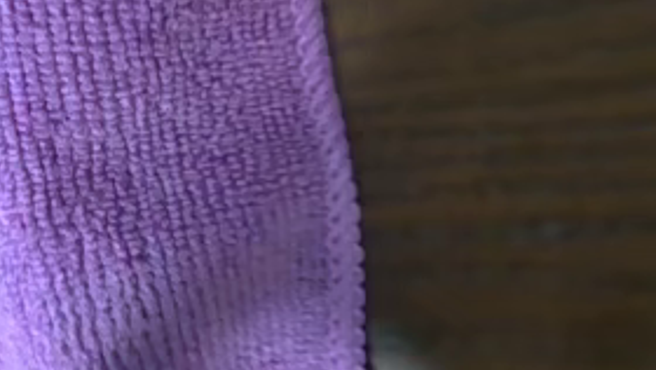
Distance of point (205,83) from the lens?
105 millimeters
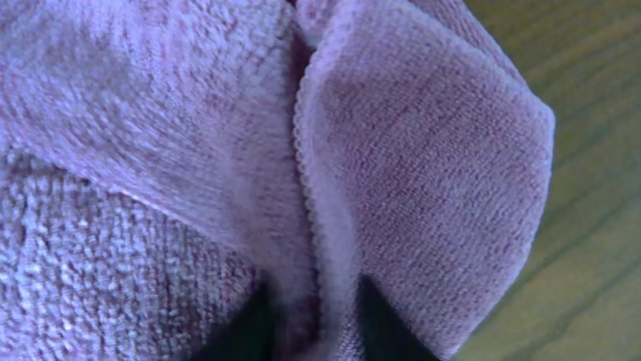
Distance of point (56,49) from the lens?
87 millimeters
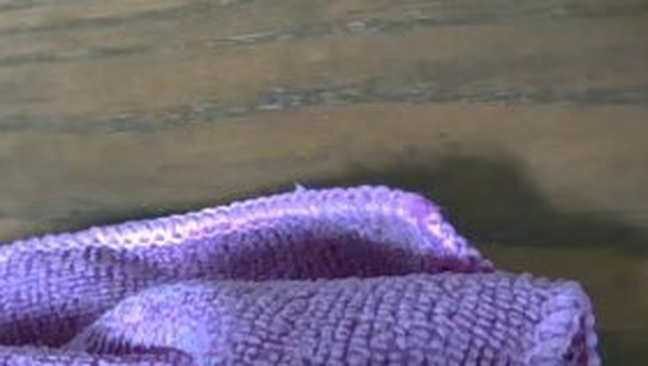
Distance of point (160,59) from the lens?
148 millimeters
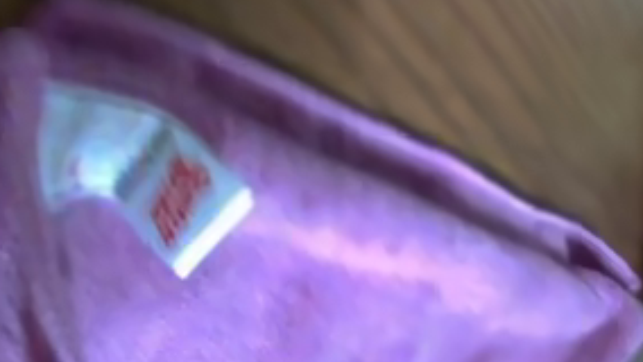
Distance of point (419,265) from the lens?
214 millimeters
